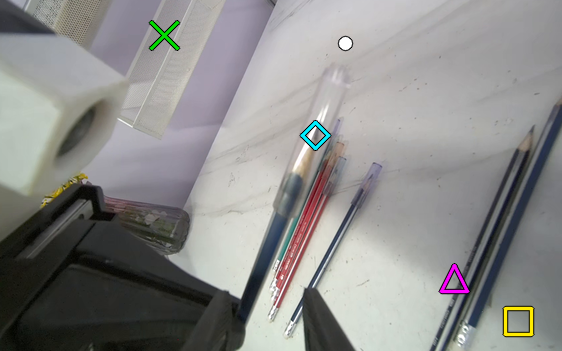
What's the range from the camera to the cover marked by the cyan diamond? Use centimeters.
7.3cm.
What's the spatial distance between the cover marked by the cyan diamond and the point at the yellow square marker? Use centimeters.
17.9cm.
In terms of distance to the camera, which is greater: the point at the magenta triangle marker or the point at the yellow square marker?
The point at the magenta triangle marker.
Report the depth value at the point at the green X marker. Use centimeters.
46.6cm.
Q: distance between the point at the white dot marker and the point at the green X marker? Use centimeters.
38.2cm.
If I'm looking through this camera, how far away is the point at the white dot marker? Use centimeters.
35.0cm.
